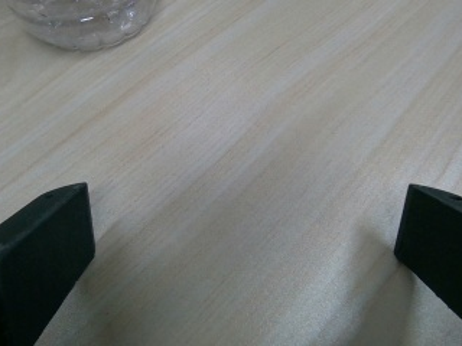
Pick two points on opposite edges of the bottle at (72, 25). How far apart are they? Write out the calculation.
Real size ≈ 4.8 cm
Edges: (23, 25), (145, 25)
Apparent size = 145 - 23 = 122 px
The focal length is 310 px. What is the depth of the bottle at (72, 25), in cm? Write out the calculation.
Depth = focal length * real size / apparent size = 310 * 4.8 / 122 = 12.2 cm
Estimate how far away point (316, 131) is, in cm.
11.7
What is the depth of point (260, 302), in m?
0.090
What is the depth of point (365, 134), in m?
0.116
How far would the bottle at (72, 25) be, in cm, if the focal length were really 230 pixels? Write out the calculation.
Depth = focal length * real size / apparent size = 230 * 4.8 / 122 = 9.0 cm
